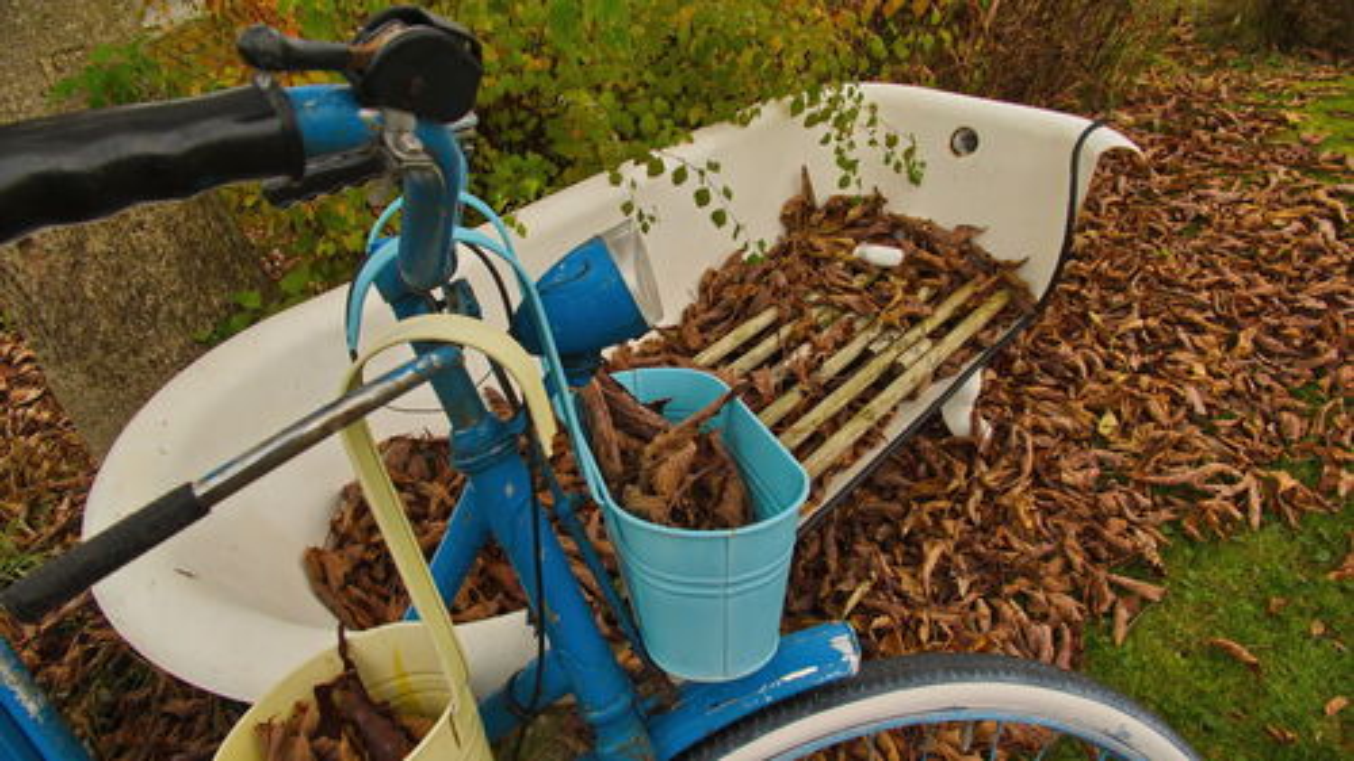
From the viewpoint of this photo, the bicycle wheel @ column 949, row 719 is 76.4 cm away.
